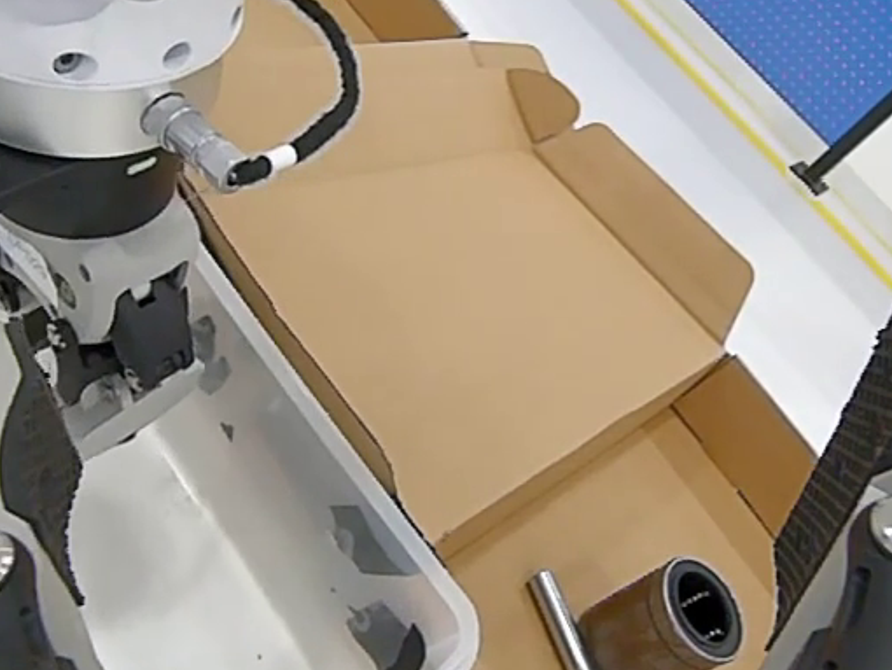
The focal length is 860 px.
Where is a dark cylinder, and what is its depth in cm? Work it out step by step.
Location: (677, 625)
Opposite edges: (595, 663), (731, 595)
Size in pixels = √((731 − 595)² + (663 − 595)²) = 152 px
Real size ≈ 7.4 cm
Depth = focal length × real size / size in pixels = 860 × 7.4 / 152 = 41.9 cm
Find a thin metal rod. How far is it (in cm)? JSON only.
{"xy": [546, 593], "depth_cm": 43.2}
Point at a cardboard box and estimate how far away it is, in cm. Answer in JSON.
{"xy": [483, 286], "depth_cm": 48.8}
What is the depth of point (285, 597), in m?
0.365
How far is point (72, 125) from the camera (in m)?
0.201
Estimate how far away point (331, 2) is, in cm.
69.4
